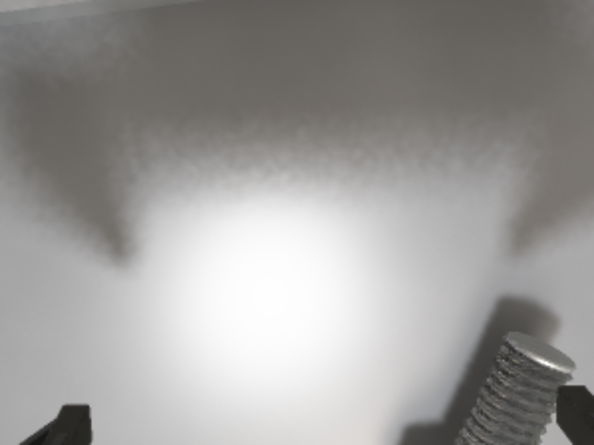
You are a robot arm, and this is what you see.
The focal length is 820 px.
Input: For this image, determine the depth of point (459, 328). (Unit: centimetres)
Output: 23.7 centimetres
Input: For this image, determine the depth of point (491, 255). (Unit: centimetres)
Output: 23.3 centimetres
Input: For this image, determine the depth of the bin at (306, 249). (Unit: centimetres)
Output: 23.1 centimetres
